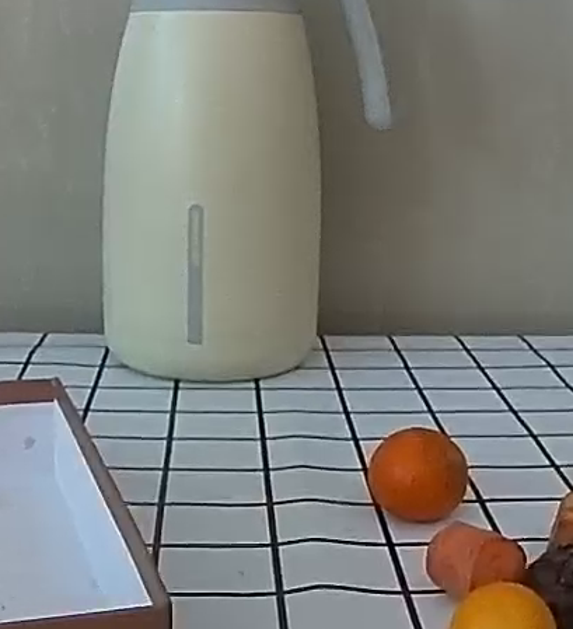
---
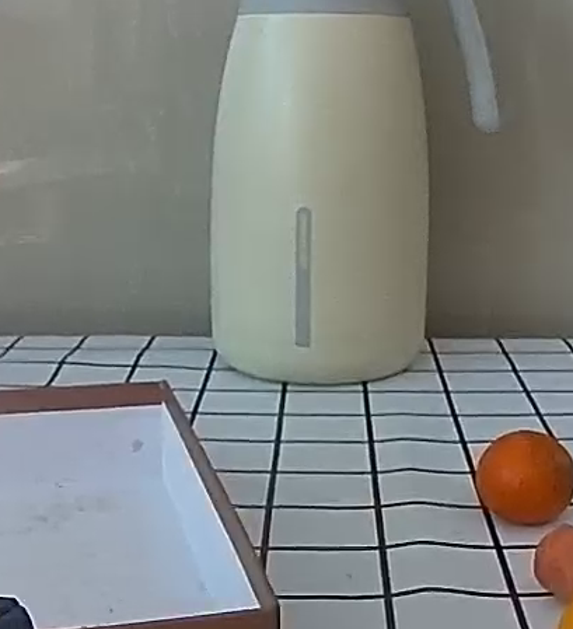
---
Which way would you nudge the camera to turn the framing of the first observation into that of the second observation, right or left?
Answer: left
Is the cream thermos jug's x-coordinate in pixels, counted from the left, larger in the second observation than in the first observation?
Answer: yes
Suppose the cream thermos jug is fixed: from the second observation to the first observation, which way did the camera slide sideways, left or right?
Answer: right
